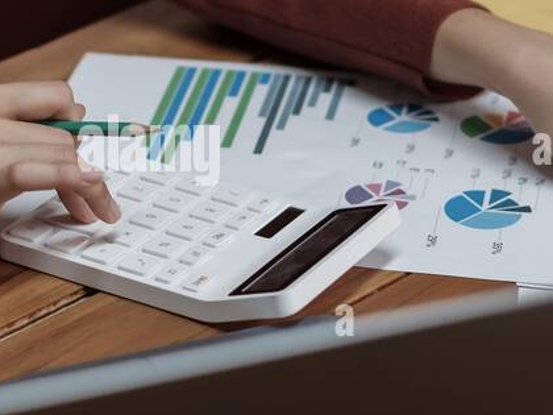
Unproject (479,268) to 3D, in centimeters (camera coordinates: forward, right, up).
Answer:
(97, 13, -4)

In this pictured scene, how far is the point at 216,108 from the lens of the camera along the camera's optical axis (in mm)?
1159

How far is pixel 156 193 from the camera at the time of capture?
1025 millimetres

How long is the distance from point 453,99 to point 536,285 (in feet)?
0.87

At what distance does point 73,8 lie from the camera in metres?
2.28

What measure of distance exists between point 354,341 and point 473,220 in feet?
1.64

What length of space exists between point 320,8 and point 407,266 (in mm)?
312

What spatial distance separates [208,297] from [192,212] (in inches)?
3.9

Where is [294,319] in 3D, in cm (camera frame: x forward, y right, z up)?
(91, 1, -7)

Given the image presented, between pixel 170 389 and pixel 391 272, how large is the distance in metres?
0.47

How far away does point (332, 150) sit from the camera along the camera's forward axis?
1.10 m

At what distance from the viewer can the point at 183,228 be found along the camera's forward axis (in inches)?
38.7

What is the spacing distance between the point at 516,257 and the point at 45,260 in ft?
0.98

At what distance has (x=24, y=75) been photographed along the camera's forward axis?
122 cm

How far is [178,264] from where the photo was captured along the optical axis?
95 cm

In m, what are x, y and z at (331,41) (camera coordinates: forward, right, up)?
(1.20, 0.04, 0.13)

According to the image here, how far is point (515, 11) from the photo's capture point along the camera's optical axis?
1269mm

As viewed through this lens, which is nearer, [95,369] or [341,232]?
[95,369]

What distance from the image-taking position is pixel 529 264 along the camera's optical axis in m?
0.97
